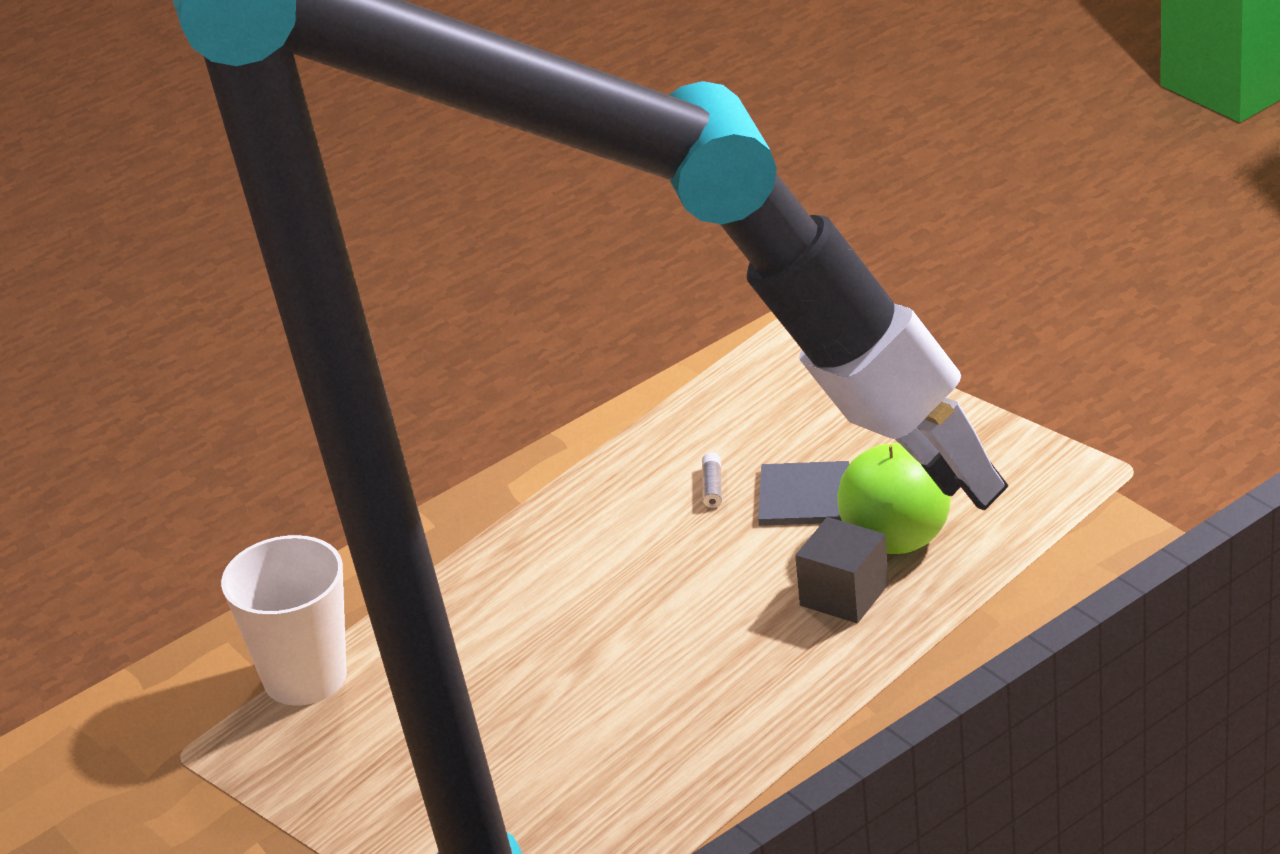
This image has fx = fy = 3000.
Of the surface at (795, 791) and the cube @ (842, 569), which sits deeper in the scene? The cube @ (842, 569)
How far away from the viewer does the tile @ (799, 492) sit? 7.3 ft
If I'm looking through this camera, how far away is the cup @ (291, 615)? 6.7 ft
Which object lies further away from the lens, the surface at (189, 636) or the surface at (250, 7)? The surface at (189, 636)
